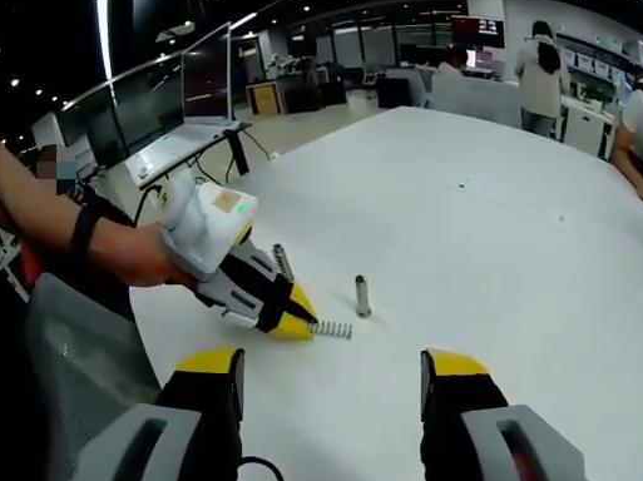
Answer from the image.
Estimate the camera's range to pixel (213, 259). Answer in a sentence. The depth is 0.19 metres.
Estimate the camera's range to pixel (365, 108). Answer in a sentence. The depth is 4.30 metres.
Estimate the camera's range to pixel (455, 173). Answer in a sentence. The depth is 0.51 metres.
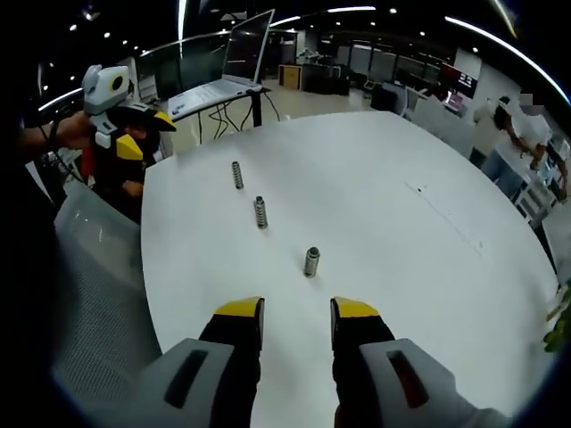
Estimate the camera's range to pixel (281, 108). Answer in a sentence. The depth is 3.08 metres.
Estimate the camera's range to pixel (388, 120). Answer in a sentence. The depth is 0.73 metres.
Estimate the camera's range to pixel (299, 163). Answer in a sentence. The depth is 0.42 metres.
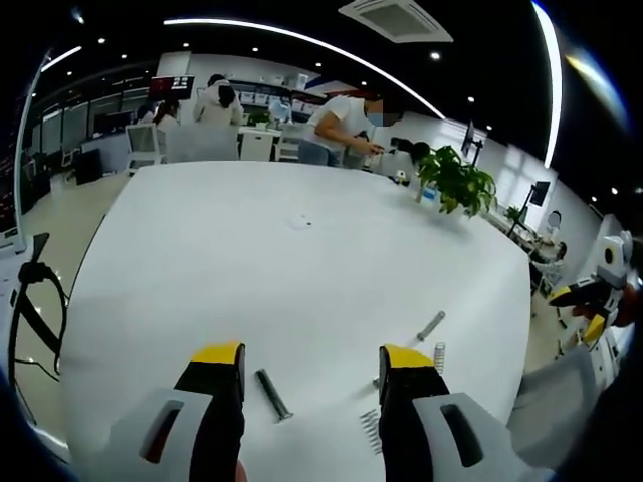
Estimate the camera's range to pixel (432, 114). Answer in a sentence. The depth is 4.74 metres.
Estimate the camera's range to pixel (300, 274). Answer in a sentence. The depth is 0.34 metres.
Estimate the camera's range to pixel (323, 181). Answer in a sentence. The depth is 0.85 metres.
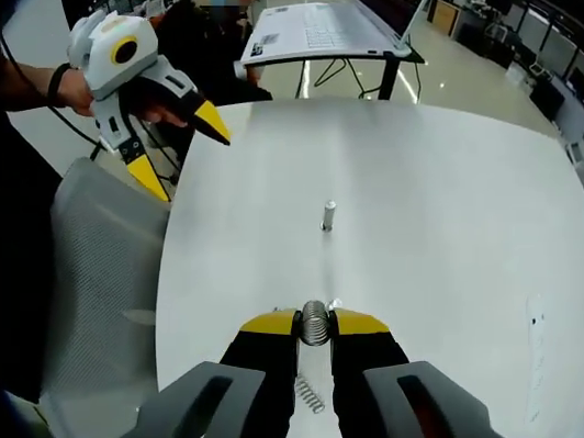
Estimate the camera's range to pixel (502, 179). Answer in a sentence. The depth is 0.32 metres.
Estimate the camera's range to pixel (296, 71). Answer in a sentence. The depth is 1.87 metres.
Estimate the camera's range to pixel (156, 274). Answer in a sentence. The depth is 0.29 metres.
